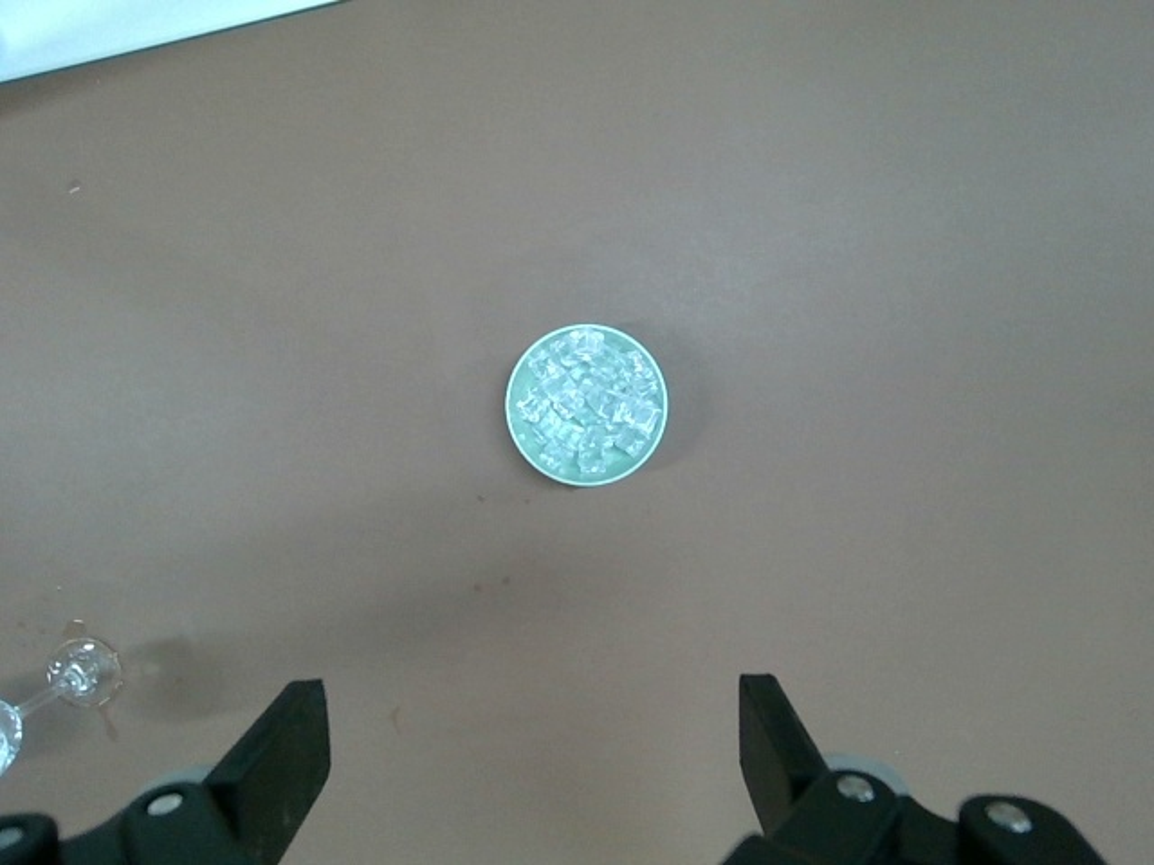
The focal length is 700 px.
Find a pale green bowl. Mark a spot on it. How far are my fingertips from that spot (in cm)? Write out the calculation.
Where the fingertips would meet: pixel (535, 689), depth ≈ 16.4 cm
Pale green bowl: pixel (619, 464), depth ≈ 59.0 cm
Ahead = object depth - fingertip depth = 59.0 - 16.4 = 42.6 cm
Right of the fingertips ≈ 4.3 cm
Down from the fingertips ≈ -3.6 cm
Total distance = sqrt(ahead^2 + right^2 + down^2) = sqrt(42.6^2 + 4.3^2 + (-3.6)^2) = 43.0 cm
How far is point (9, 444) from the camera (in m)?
0.648
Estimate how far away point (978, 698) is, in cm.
64.9
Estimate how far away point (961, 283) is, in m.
0.612
